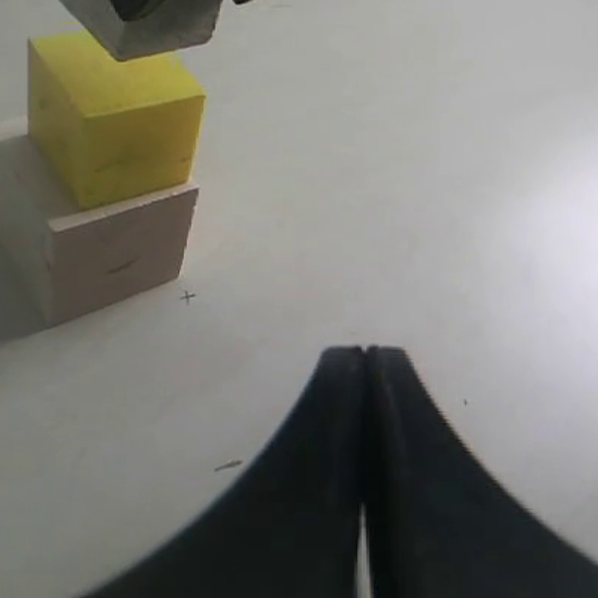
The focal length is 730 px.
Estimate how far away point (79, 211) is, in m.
0.355
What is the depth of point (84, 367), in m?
0.387
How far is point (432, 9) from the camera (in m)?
0.775
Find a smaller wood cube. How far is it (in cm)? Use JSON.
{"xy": [78, 260], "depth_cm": 37.0}
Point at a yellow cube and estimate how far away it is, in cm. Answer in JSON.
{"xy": [115, 126], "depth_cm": 33.0}
